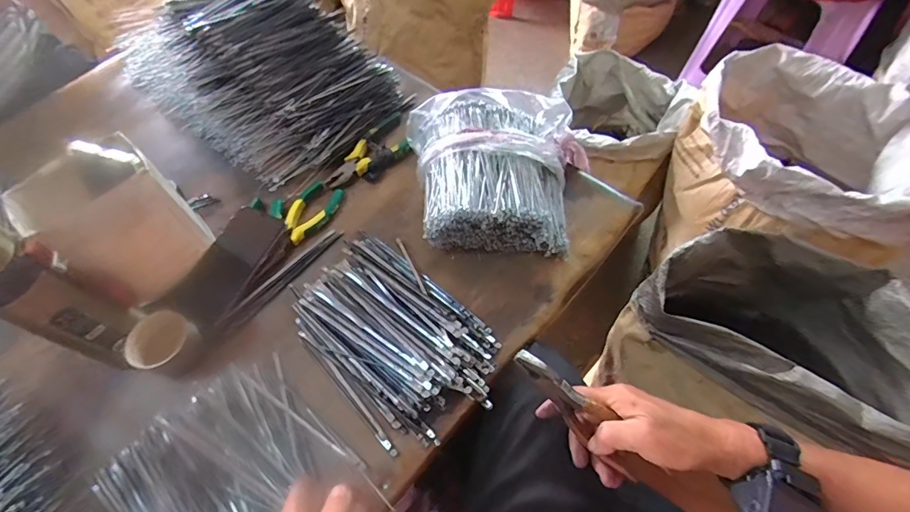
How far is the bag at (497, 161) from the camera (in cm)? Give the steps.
Edges: (417, 168), (589, 168)
Actual size ≈ 21.6 cm
Size in pixels = 589 − 417 = 172 px
Focal length ≈ 440 px
Distance from the camera = focal length × actual size ÷ size in pixels = 440 × 21.6 ÷ 172 = 55.3 cm
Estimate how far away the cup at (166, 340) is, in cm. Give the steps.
Edges: (125, 340), (198, 340)
Actual size ≈ 8.1 cm
Size in pixels = 198 − 125 = 73 px
Distance from the camera = focal length × actual size ÷ size in pixels = 440 × 8.1 ÷ 73 = 48.8 cm
